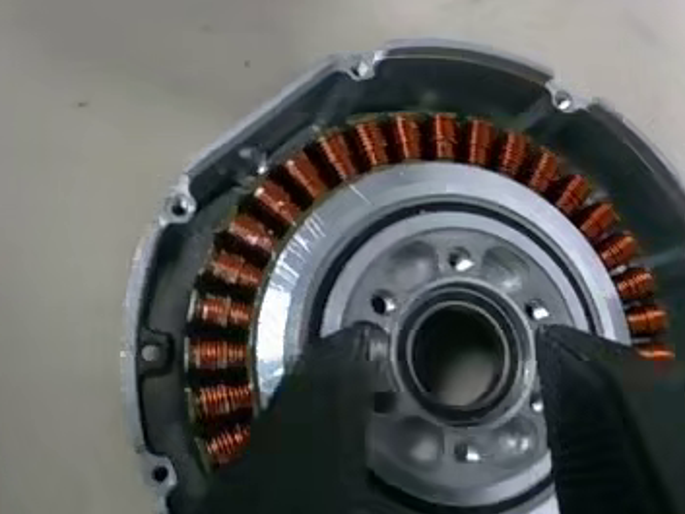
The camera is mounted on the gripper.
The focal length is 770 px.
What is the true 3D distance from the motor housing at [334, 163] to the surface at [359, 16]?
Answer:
1.8 inches
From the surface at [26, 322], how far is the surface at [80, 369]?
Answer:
0.4 inches
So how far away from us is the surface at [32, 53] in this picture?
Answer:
5.0 inches
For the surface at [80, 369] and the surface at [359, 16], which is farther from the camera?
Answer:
the surface at [359, 16]
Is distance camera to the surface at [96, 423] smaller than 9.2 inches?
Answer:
yes
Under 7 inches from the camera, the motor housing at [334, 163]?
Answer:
yes
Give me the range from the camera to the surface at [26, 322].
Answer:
4.7 inches
